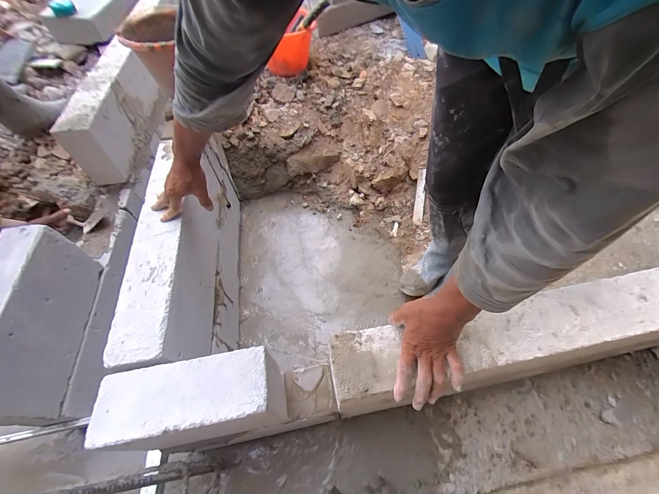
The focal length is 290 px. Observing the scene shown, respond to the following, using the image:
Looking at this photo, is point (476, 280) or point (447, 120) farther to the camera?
point (447, 120)

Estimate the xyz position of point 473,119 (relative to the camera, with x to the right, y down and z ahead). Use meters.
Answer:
(0.254, -0.225, 0.514)

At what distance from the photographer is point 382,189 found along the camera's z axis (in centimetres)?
105.3

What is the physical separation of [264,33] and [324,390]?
615mm

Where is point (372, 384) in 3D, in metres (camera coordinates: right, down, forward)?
(0.066, 0.209, 0.442)

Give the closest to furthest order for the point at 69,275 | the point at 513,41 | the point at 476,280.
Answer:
1. the point at 513,41
2. the point at 476,280
3. the point at 69,275

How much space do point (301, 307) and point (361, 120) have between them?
0.69 meters

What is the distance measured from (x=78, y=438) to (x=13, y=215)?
2.244ft

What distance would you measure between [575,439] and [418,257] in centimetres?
60.2

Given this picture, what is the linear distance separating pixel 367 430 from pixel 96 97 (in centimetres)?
117.1

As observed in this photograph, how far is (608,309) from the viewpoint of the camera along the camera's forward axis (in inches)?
19.00

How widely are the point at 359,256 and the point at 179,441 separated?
68.9cm

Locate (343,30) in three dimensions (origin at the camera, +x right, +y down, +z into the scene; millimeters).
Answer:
(59, -907, 1216)

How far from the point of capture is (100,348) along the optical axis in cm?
71.8

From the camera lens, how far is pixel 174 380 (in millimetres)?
449

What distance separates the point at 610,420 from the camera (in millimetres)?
722

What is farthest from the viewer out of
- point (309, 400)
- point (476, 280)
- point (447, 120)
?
point (309, 400)

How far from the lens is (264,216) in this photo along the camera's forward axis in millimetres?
1095

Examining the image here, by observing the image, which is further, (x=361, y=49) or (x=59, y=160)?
(x=361, y=49)

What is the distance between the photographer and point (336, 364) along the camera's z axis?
46.0 centimetres

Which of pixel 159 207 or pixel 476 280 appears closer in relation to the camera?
pixel 476 280

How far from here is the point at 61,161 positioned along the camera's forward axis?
1.00 meters

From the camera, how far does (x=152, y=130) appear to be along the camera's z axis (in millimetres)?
1101
